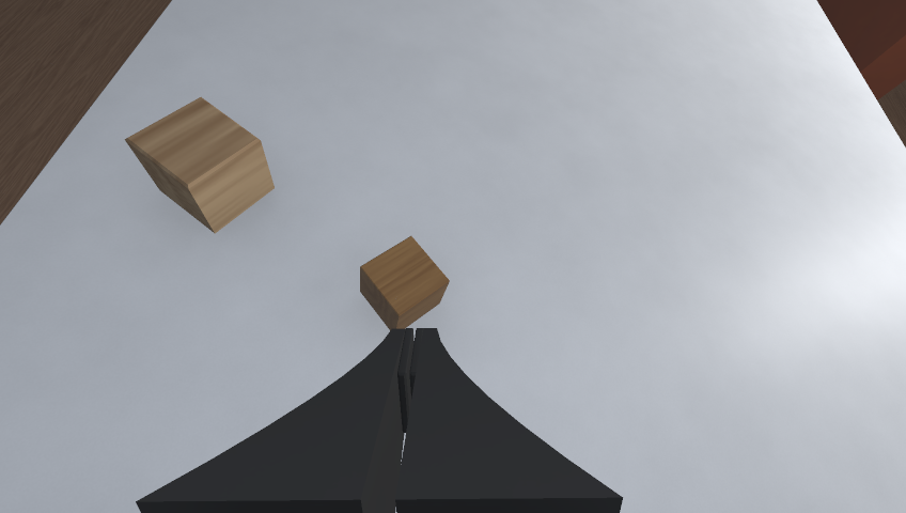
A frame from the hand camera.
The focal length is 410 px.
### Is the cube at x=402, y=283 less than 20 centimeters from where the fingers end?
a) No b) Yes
b

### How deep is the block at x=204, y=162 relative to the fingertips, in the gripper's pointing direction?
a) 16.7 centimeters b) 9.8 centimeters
b

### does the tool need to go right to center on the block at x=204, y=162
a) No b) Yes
a

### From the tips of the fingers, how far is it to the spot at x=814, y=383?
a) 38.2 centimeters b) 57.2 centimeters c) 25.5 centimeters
c

